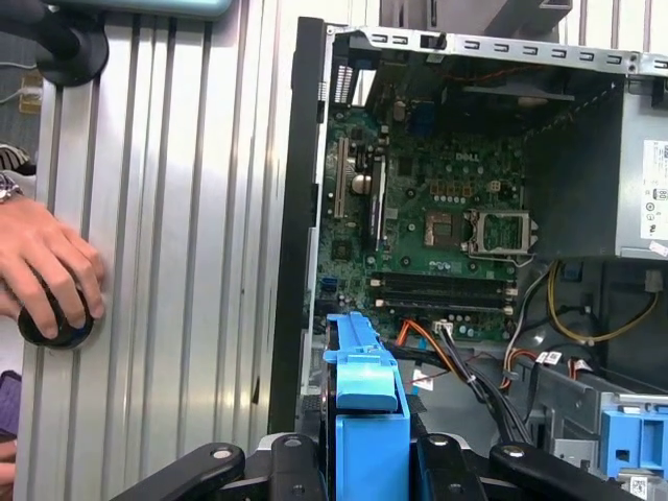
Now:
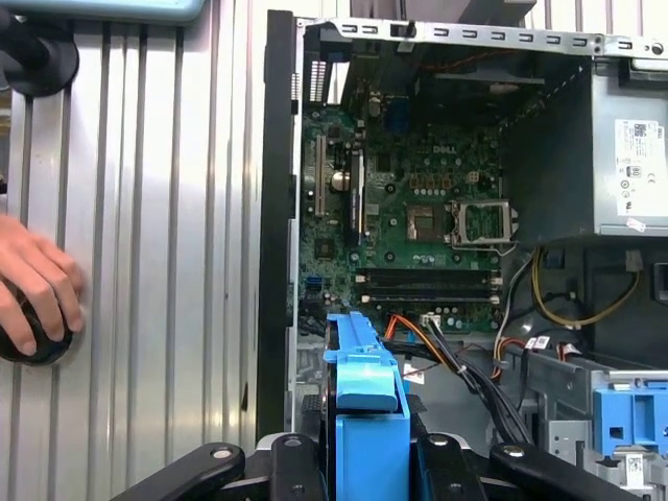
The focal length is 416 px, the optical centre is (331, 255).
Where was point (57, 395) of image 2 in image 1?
[78, 377]
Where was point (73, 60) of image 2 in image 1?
[103, 50]
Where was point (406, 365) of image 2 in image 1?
[416, 371]
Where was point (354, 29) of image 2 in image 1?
[384, 39]
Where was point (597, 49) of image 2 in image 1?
[632, 67]
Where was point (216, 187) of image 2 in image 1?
[237, 183]
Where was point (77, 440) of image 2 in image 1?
[95, 422]
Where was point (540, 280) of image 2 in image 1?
[555, 292]
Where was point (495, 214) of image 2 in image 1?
[514, 224]
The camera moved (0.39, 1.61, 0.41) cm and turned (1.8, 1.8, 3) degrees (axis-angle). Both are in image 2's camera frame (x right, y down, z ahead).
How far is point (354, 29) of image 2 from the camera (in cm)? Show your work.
Same point in image 1: (384, 39)
Lens distortion: small
With the camera's turn undone = (384, 39) rotated by (-1.8, -1.8, -3) degrees = (359, 54)
Parallax in y = 54 − 29 = 25 px
Pixels from centre = 54 − 255 = -201 px
Depth = (focal length × move down − pixels from centre × move ahead) / parallax = (416 × 1.61 − (-201) × 0.41) / 25 = (669.76 − (-82.41)) / 25 = 752.17 / 25 = 30.1 cm
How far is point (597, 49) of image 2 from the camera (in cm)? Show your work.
Same point in image 1: (632, 67)
Lens distortion: small
With the camera's turn undone = (632, 67) rotated by (-1.8, -1.8, -3) degrees = (599, 72)
Parallax in y = 72 − 49 = 23 px
Pixels from centre = 72 − 255 = -183 px
Depth = (focal length × move down − pixels from centre × move ahead) / parallax = (416 × 1.61 − (-183) × 0.41) / 23 = (669.76 − (-75.03)) / 23 = 744.79 / 23 = 32.4 cm
